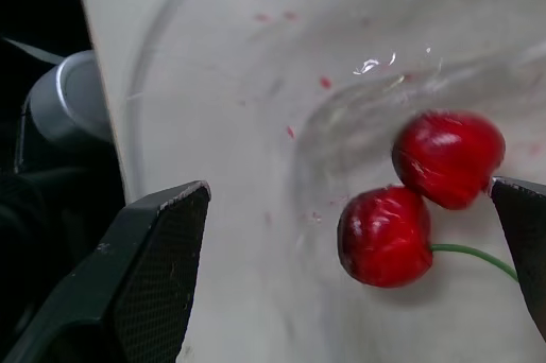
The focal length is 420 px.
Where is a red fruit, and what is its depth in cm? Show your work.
Position in the image: (385, 225)
Edges: (385, 188), (385, 287)
Span in pixels = 287 - 188 = 99 px
Real span ≈ 3.1 cm
Depth = focal length × real span / span in pixels = 420 × 3.1 / 99 = 13.2 cm
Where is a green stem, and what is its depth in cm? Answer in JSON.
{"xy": [454, 248], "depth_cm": 14.0}
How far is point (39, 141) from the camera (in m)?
0.328
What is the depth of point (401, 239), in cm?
12.4
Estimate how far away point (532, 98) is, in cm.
13.9
